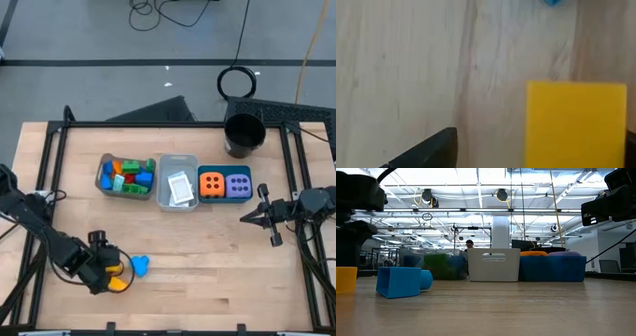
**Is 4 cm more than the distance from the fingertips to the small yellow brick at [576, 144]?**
yep

